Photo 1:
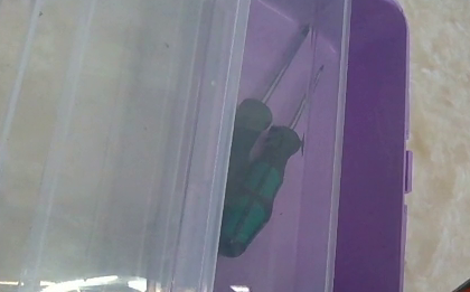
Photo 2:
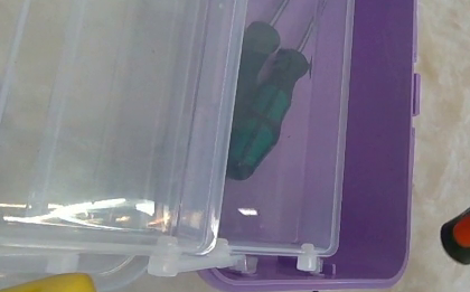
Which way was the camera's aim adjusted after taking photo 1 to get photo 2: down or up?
Down.
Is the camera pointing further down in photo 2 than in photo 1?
Yes.
